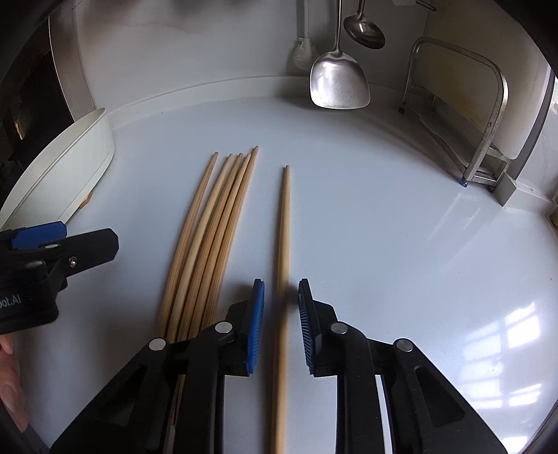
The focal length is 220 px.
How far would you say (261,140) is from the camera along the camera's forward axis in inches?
9.20

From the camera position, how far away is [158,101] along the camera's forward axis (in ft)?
1.043

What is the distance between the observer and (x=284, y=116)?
27.4 cm

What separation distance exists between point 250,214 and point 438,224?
0.168 m

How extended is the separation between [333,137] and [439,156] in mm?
162

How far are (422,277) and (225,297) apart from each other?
5.47 inches

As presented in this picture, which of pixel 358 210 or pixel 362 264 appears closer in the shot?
pixel 362 264

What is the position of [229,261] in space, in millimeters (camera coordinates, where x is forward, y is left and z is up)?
(143, 35, -16)

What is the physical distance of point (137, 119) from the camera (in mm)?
338

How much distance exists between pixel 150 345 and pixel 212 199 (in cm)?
13.4

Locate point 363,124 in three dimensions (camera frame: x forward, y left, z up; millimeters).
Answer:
(264, -121, 163)

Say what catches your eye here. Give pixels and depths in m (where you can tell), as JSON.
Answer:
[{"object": "metal spatula", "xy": [338, 83], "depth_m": 0.247}, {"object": "metal rack", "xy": [488, 115]}, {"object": "ladle", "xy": [364, 31]}]

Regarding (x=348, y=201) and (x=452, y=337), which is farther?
(x=348, y=201)

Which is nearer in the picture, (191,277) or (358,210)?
(191,277)

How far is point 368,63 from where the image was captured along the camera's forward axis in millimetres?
266

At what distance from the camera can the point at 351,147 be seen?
0.732 ft

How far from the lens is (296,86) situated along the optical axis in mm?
316

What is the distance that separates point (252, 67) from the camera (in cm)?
29.4
